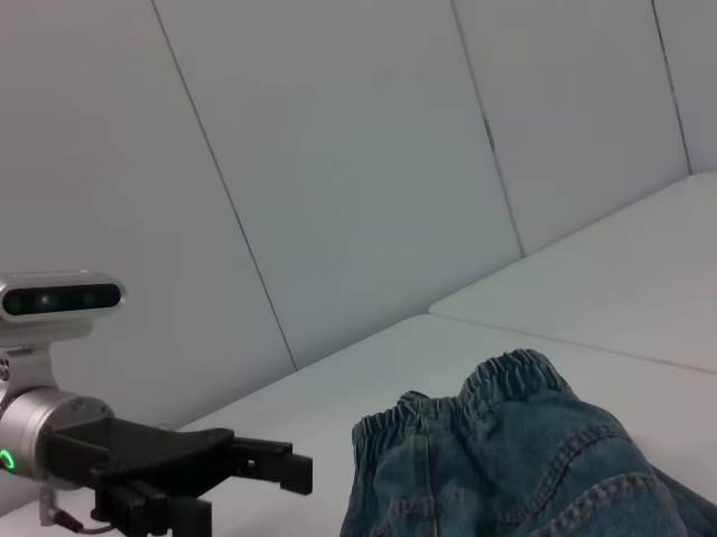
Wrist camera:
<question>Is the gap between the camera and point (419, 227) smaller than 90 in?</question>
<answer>yep</answer>
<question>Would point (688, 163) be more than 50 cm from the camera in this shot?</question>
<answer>yep</answer>
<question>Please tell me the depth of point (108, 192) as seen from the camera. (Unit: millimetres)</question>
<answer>793 mm</answer>
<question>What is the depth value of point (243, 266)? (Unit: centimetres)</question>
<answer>86.9 cm</answer>
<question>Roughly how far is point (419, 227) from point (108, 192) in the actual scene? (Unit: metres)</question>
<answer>0.413 m</answer>
